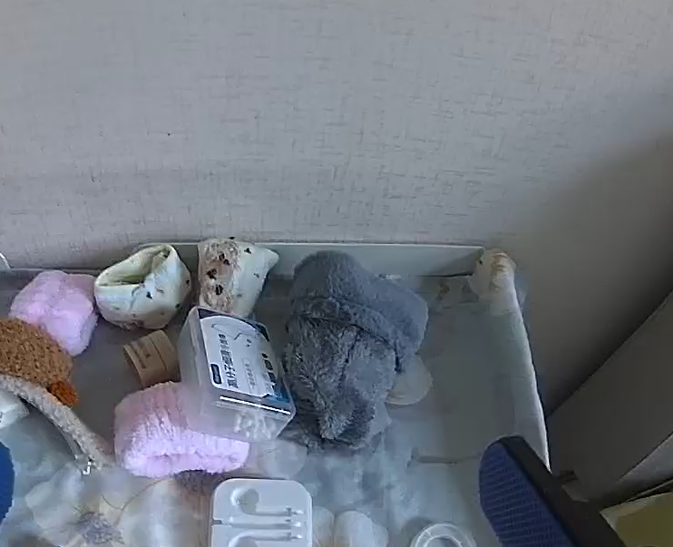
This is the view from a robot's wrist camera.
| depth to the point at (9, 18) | 8.6 in |
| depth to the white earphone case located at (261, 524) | 11.4 in |
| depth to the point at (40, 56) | 9.4 in |
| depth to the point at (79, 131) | 11.0 in |
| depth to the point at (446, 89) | 11.5 in |
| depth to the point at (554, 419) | 24.4 in |
